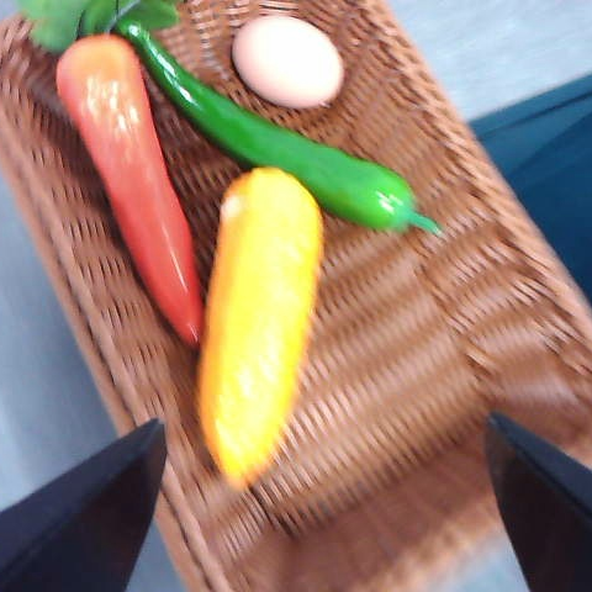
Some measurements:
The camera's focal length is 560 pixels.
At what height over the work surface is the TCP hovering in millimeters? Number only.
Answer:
167
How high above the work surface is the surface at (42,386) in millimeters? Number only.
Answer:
0
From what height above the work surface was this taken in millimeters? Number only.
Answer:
293
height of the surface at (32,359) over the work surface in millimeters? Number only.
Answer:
0
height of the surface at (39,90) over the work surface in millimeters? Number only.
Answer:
54
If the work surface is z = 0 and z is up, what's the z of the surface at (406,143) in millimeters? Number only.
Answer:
42
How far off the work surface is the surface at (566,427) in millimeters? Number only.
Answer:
52
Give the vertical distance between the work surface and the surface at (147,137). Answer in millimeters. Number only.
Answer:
56
